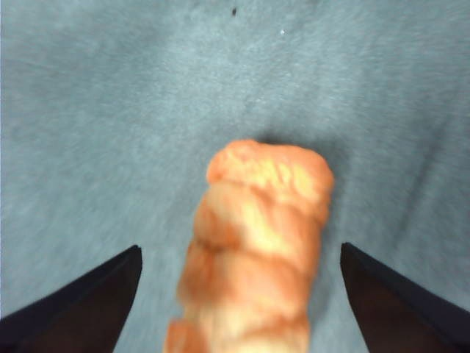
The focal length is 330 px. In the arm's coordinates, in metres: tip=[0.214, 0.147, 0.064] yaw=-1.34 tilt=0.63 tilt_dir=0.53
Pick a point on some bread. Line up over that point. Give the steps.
Bread: pixel (261, 216)
Where the gripper would land: (243, 255)
Error right in the image: about 0.008 m
Error up in the image: about 0.015 m
Image right, in the arm's axes = (cos(yaw), sin(yaw)) = (cos(-1.34), sin(-1.34)) = (0.229, -0.973)
Image up, in the arm's axes = (-sin(yaw), cos(yaw)) = (0.973, 0.229)
Move = error right * image right + error up * image up = 0.008 * (0.229, -0.973) + 0.015 * (0.973, 0.229) = (0.016, -0.004) m
Target = tip + move = (0.214, 0.147) + (0.016, -0.004) = (0.230, 0.143) m
Distance to move = sqrt(0.016^2 + (-0.004)^2) = 0.016 m
Lined up before the move (within 0.02 m)? 0.016 < 0.02, so yes
